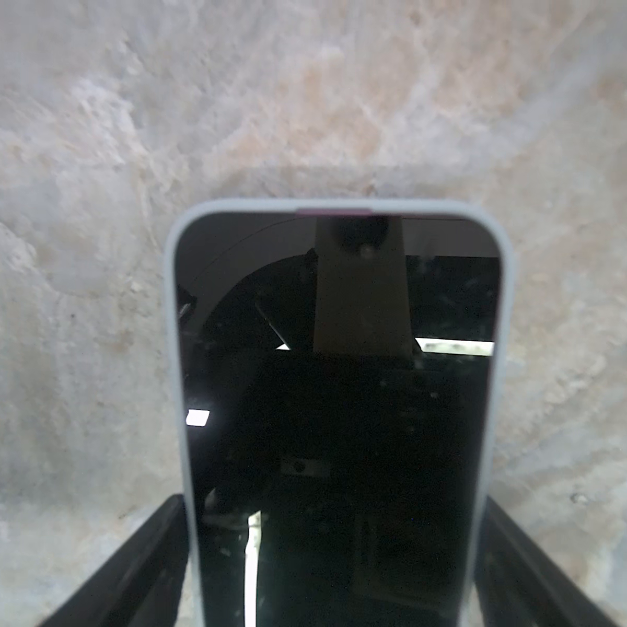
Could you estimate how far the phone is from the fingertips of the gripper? 1 inch
